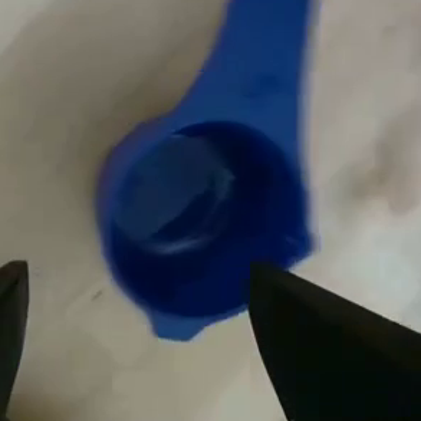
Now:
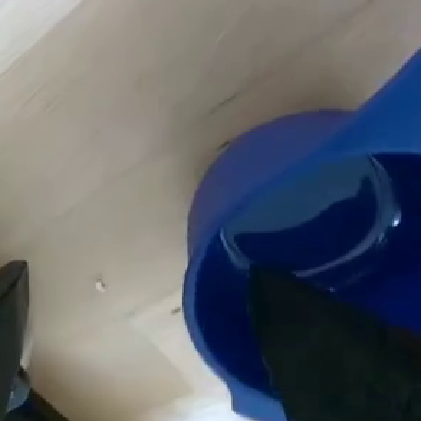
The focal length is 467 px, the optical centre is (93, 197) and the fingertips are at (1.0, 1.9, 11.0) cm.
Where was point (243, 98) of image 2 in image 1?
[115, 116]
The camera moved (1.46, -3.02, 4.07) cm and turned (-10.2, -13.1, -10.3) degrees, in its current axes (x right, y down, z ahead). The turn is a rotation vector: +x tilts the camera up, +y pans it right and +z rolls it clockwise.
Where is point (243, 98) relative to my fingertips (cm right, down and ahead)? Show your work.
Match in image 1: (115, 116)
Lens distortion: small
Corrected for the turn = (115, 116) rotated by (10.2, 13.1, 10.3) degrees = (252, 37)
Disparity in y = 37 − 98 = -61 px
Pixels from centre = 37 − 197 = -160 px
Depth = (focal length × move down − pixels from centre × move ahead) ÷ disparity = (467 × (-3.02) − (-160) × 4.07) ÷ (-61) = (-1410.34 − (-651.2)) ÷ (-61) = -759.14 ÷ (-61) = 12.4 cm
Right of the camera = (x − centre x) × depth ÷ focal length = (243 − 93) × 12.4 ÷ 467 = 4.0 cm
Down from the camera = (y − centre y) × depth ÷ focal length = (98 − 197) × 12.4 ÷ 467 = -2.6 cm
Offset = (right, down, depth) − fingertips = (4.0, -2.6, 12.4) − (1.0, 1.9, 11.0) = (3.0, -4.5, 1.4) cm
Between the fingers? no
